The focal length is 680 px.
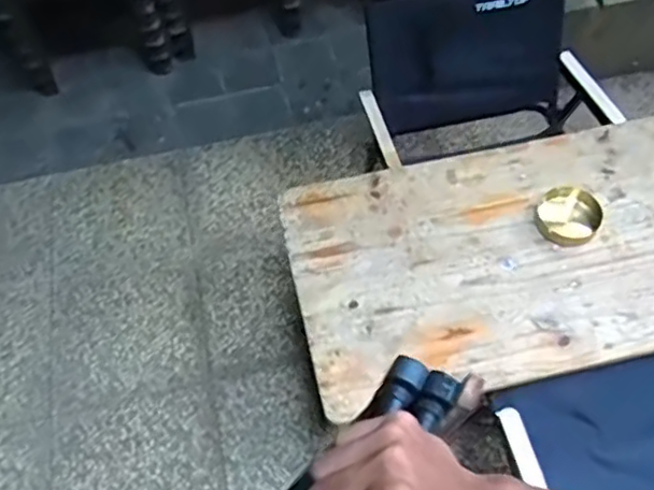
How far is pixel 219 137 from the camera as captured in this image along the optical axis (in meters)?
2.121

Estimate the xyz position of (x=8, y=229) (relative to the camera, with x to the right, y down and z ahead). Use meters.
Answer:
(-0.918, -0.045, 1.946)

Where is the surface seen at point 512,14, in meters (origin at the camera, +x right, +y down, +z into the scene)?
(0.418, -0.519, 1.522)

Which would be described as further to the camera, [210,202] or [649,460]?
[210,202]

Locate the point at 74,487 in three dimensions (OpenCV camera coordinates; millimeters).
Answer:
(-570, 549, 1528)

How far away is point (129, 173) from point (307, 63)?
0.691 metres

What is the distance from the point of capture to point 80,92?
2.201 meters

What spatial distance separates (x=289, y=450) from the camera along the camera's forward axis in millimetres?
1550

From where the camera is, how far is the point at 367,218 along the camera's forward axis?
1295mm

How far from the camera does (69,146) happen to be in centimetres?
208.2

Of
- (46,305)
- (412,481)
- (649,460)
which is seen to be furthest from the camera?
(46,305)

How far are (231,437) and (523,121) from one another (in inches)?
48.13

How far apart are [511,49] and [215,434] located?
1.143 m

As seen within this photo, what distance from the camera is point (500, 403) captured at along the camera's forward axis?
1.231 m

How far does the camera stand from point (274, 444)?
5.113 feet

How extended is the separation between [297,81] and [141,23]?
20.64 inches

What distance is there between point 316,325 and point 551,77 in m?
0.893

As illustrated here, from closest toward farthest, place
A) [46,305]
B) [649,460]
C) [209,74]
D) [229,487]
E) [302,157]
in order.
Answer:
1. [649,460]
2. [229,487]
3. [46,305]
4. [302,157]
5. [209,74]

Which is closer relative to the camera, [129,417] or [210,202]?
[129,417]

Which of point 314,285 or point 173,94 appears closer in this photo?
point 314,285

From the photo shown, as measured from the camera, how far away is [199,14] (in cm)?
221.3

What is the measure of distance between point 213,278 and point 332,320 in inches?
27.96

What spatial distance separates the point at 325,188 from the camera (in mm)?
1348
